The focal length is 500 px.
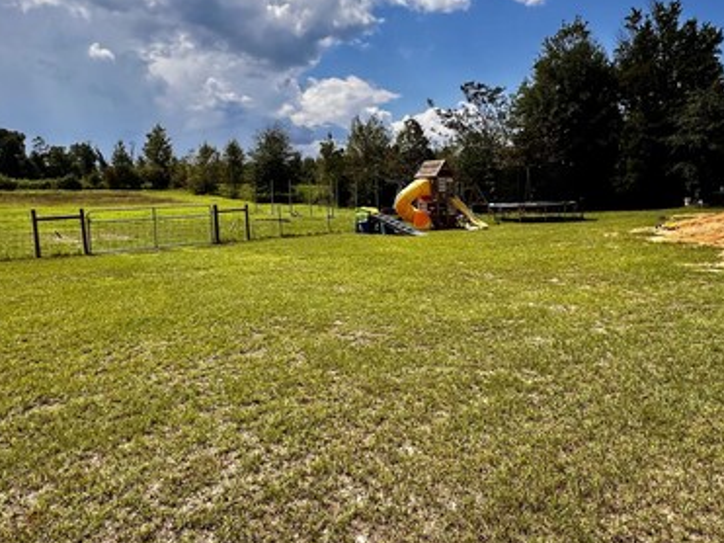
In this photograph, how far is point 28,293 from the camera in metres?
8.85

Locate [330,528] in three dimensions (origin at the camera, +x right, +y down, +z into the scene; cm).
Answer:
(-14, 130, 275)

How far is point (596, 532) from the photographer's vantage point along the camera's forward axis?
2532 mm

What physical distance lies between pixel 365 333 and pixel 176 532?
3392 mm

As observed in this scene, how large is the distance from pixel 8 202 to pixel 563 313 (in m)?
53.1

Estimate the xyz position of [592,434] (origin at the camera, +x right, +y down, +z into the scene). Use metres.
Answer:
(1.59, 1.09, 3.42)

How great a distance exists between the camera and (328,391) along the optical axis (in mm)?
4402

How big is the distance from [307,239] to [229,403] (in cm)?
1326

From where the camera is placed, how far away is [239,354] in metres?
5.43

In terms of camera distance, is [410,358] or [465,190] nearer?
[410,358]

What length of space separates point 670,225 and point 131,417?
669 inches

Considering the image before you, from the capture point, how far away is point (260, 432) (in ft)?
12.4

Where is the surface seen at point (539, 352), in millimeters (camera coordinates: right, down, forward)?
(1816, 791, 5016)

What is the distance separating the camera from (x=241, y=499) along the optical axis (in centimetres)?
304

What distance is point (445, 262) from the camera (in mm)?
10891

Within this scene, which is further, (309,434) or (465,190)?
(465,190)

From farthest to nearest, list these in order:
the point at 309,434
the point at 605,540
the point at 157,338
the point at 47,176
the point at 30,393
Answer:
the point at 47,176
the point at 157,338
the point at 30,393
the point at 309,434
the point at 605,540

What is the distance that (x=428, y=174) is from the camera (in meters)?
19.3

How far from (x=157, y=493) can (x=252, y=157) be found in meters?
48.1

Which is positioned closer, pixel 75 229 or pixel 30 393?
pixel 30 393

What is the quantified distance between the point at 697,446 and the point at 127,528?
340 cm

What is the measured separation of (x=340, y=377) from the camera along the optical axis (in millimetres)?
4676

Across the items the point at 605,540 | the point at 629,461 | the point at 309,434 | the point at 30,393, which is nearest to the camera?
the point at 605,540
